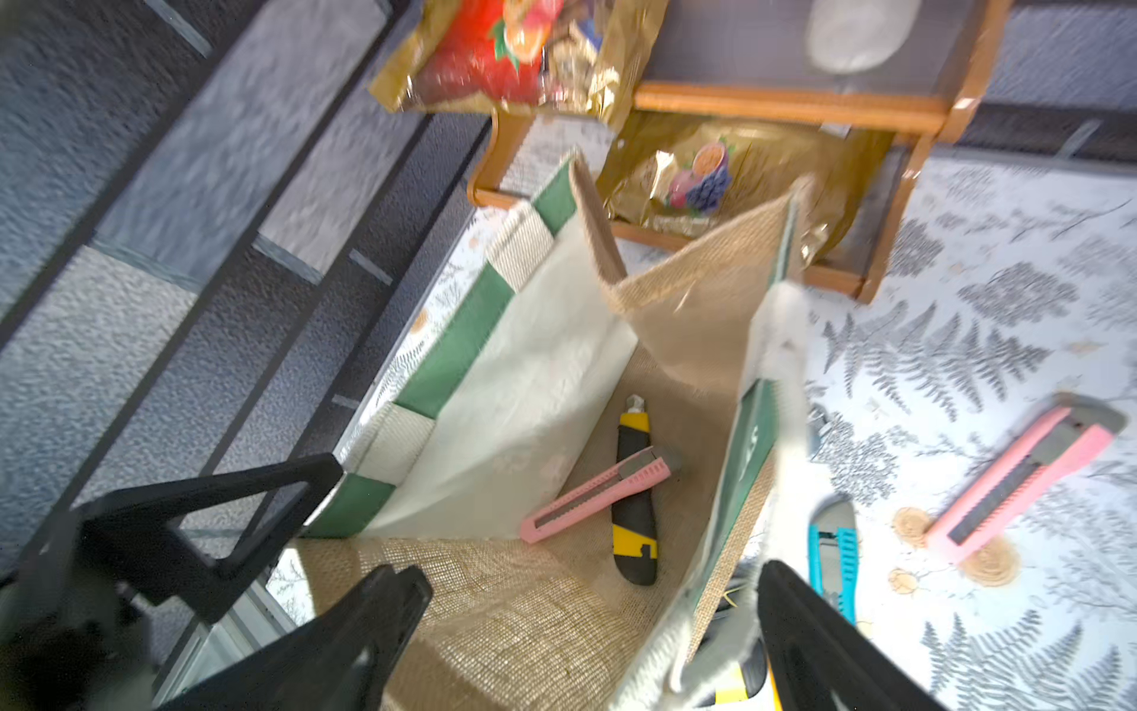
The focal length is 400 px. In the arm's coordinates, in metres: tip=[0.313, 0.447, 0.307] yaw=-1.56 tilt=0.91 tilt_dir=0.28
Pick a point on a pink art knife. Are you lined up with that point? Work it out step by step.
Pink art knife: at (595, 494)
Going straight down, the gripper lands at: (684, 555)
Gap right in the picture: about -0.071 m
Gap up in the picture: about 0.046 m
Picture right, in the arm's axes = (cos(yaw), sin(yaw)) = (cos(-1.56), sin(-1.56)) = (0.011, -1.000)
Picture up, in the arm's axes = (-sin(yaw), cos(yaw)) = (1.000, 0.011)
Move = gap right * picture right + gap up * picture up = -0.071 * (0.011, -1.000) + 0.046 * (1.000, 0.011) = (0.045, 0.072) m
New position = tip + move = (0.313, 0.447) + (0.045, 0.072) = (0.358, 0.519) m
Distance to move = sqrt(0.045^2 + 0.072^2) = 0.085 m
Lined up (within 0.02 m)? 0.085 >= 0.02, so no
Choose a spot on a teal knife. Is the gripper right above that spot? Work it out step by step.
Teal knife: at (834, 566)
Going straight down, the gripper lands at: (684, 555)
Gap right in the picture: about 0.113 m
Gap up in the picture: about -0.005 m
Picture right, in the arm's axes = (cos(yaw), sin(yaw)) = (cos(-1.56), sin(-1.56)) = (0.011, -1.000)
Picture up, in the arm's axes = (-sin(yaw), cos(yaw)) = (1.000, 0.011)
Move = gap right * picture right + gap up * picture up = 0.113 * (0.011, -1.000) + (-0.005) * (1.000, 0.011) = (-0.004, -0.113) m
New position = tip + move = (0.313, 0.447) + (-0.004, -0.113) = (0.309, 0.334) m
Distance to move = sqrt((-0.004)^2 + (-0.113)^2) = 0.113 m
Lined up (within 0.02 m)? 0.113 >= 0.02, so no
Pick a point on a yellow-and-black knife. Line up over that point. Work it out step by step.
Yellow-and-black knife: at (633, 431)
Going straight down, the gripper lands at: (684, 555)
Gap right in the picture: about -0.034 m
Gap up in the picture: about 0.099 m
Picture right, in the arm's axes = (cos(yaw), sin(yaw)) = (cos(-1.56), sin(-1.56)) = (0.011, -1.000)
Picture up, in the arm's axes = (-sin(yaw), cos(yaw)) = (1.000, 0.011)
Move = gap right * picture right + gap up * picture up = -0.034 * (0.011, -1.000) + 0.099 * (1.000, 0.011) = (0.099, 0.035) m
New position = tip + move = (0.313, 0.447) + (0.099, 0.035) = (0.412, 0.482) m
Distance to move = sqrt(0.099^2 + 0.035^2) = 0.105 m
Lined up already (within 0.02 m)? 0.105 >= 0.02, so no
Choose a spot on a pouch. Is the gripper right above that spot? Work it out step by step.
Pouch: at (529, 368)
Going straight down, the gripper lands at: (684, 555)
Gap right in the picture: about -0.083 m
Gap up in the picture: about 0.115 m
Picture right, in the arm's axes = (cos(yaw), sin(yaw)) = (cos(-1.56), sin(-1.56)) = (0.011, -1.000)
Picture up, in the arm's axes = (-sin(yaw), cos(yaw)) = (1.000, 0.011)
Move = gap right * picture right + gap up * picture up = -0.083 * (0.011, -1.000) + 0.115 * (1.000, 0.011) = (0.114, 0.084) m
New position = tip + move = (0.313, 0.447) + (0.114, 0.084) = (0.427, 0.531) m
Distance to move = sqrt(0.114^2 + 0.084^2) = 0.142 m
Lined up (within 0.02 m)? 0.142 >= 0.02, so no
